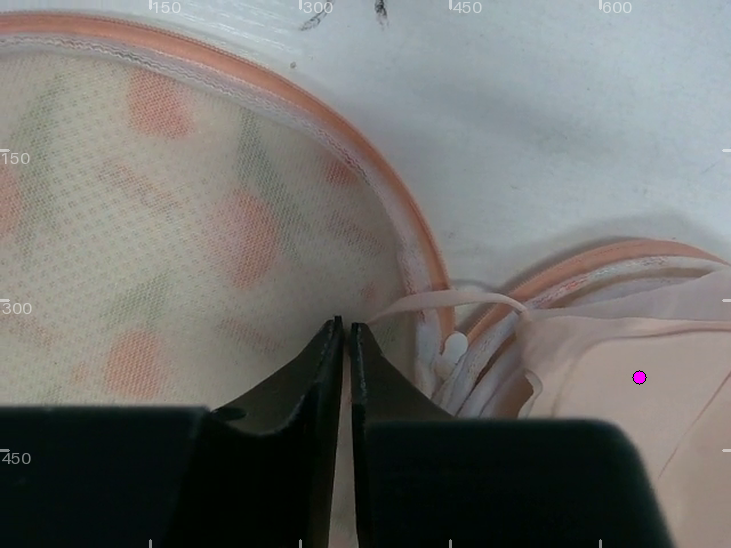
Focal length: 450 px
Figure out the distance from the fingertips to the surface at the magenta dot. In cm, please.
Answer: 10.4 cm
